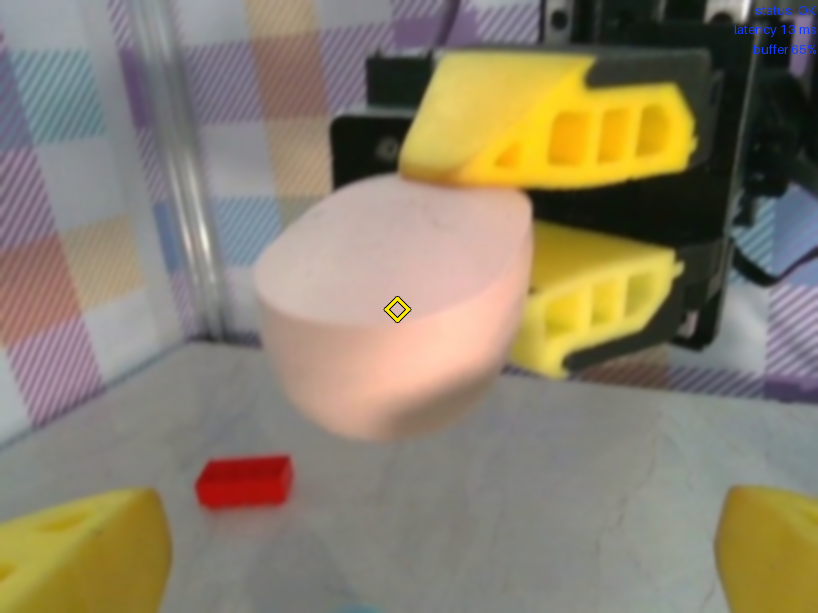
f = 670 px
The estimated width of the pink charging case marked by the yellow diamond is 4.0 cm.
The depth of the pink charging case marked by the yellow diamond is 9.0 cm.
